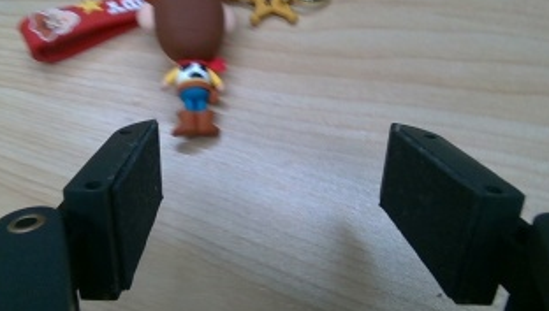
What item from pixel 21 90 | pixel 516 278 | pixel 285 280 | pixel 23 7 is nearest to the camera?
pixel 516 278

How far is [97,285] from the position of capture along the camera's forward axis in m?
0.070

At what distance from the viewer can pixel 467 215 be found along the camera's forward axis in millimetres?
74

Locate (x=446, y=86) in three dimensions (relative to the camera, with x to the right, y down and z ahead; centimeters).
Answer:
(6.5, -2.6, 15.0)

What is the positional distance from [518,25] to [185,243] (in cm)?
16.2

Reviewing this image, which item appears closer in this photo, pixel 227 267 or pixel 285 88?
pixel 227 267

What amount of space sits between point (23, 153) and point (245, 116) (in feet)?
0.260

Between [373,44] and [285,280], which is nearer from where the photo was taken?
[285,280]

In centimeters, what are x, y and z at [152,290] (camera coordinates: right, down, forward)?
(-3.5, 3.9, 10.9)

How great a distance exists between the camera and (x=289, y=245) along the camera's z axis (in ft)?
0.387

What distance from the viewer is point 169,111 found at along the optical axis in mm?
137

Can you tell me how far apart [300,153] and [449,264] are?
0.063 metres

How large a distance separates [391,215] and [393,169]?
1.6 centimetres

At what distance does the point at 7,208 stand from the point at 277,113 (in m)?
0.096

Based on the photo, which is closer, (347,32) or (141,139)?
(141,139)

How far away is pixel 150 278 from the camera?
0.111 m

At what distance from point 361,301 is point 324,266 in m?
0.014

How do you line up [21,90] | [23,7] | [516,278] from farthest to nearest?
[23,7]
[21,90]
[516,278]

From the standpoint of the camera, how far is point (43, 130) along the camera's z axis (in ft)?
0.427

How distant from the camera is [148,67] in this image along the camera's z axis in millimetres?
146

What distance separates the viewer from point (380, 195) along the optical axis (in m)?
0.123

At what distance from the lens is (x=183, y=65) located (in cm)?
12.8

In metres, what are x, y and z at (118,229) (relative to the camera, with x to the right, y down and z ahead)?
(-0.029, 0.014, 0.070)
